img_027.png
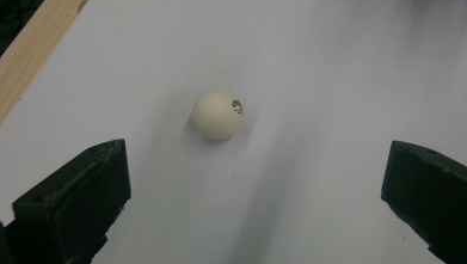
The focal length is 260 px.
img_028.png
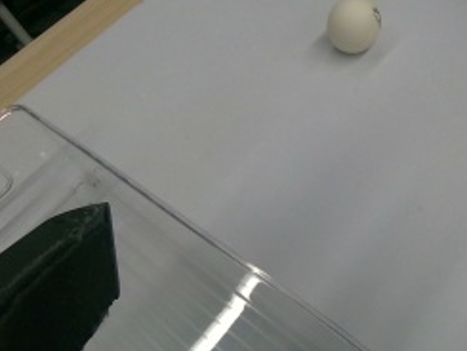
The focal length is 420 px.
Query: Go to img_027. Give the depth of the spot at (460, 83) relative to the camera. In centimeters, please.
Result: Around 21.1 cm.
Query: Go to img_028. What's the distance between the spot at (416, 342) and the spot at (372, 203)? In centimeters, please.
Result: Somewhere around 8.6 cm.
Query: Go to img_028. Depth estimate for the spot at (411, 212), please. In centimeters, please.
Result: 24.4 cm.
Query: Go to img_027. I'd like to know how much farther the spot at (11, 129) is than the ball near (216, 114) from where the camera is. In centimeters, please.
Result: Close to 7.4 cm.
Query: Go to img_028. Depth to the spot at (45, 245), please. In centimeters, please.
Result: I'd say 7.4 cm.
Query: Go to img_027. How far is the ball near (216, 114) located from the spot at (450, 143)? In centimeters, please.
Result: About 17.9 cm.
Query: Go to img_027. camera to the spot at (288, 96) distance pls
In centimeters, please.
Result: Estimated at 23.2 cm.
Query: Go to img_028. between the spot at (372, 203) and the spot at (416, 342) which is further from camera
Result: The farther one is the spot at (372, 203).
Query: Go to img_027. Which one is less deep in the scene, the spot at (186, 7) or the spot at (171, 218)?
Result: The nearer one is the spot at (171, 218).
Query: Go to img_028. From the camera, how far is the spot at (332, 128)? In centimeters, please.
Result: Roughly 29.3 cm.
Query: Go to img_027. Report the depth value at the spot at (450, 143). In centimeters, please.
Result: It's roughly 19.6 cm from the lens.
